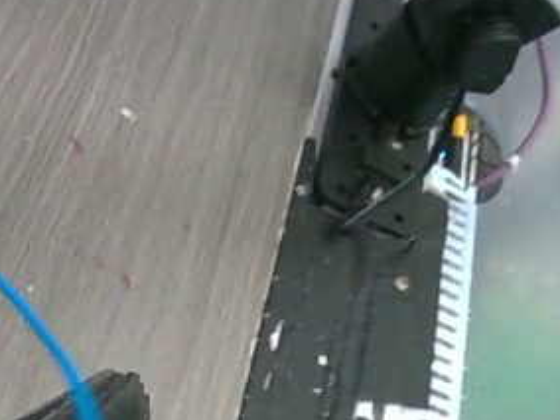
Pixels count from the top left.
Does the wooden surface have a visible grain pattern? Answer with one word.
Yes
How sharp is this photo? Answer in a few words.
Somewhat blurry and soft.
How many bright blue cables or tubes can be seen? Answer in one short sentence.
There is one bright blue cable or tube.
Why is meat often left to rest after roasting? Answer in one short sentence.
Resting helps the meat keep its juices when it is cut.
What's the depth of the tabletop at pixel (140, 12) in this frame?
about 45.1 cm
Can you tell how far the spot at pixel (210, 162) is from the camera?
about 42.7 cm
